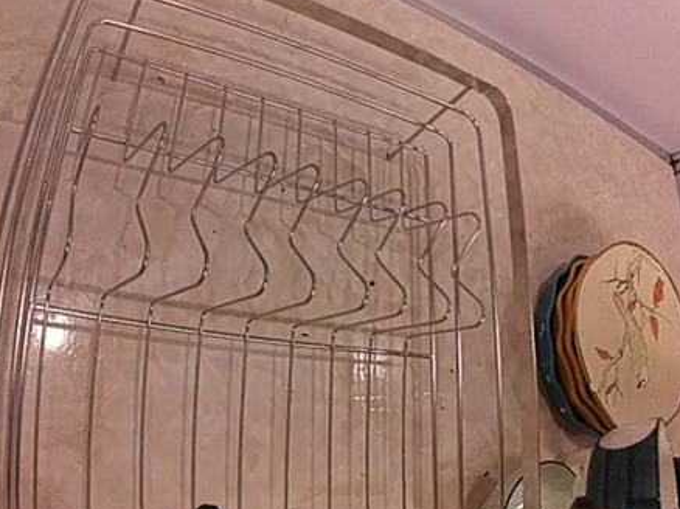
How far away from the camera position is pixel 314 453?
0.356 m

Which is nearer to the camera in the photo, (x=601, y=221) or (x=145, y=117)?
(x=145, y=117)

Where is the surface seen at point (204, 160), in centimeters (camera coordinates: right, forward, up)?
(-9.5, 37.2, 6.5)

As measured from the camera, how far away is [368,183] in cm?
44.2

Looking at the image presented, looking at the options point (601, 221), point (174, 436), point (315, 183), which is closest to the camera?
point (174, 436)

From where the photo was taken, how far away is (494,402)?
0.454 metres

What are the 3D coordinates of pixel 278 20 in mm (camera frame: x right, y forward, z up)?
(-55, 439, 199)

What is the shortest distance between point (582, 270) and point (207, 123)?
0.359 metres

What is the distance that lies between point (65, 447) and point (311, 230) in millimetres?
226

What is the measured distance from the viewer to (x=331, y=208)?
1.369 ft

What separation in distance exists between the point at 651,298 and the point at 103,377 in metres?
0.530

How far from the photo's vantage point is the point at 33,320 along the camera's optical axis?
0.941 ft

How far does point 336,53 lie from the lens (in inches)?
18.20

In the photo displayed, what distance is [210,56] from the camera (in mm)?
395

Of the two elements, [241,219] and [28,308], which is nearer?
[28,308]

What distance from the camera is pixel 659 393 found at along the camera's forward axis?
0.491 meters

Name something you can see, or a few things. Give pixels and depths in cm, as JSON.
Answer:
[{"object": "cream floral plate", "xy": [627, 328], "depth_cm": 50.1}]

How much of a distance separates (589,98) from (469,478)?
0.572m
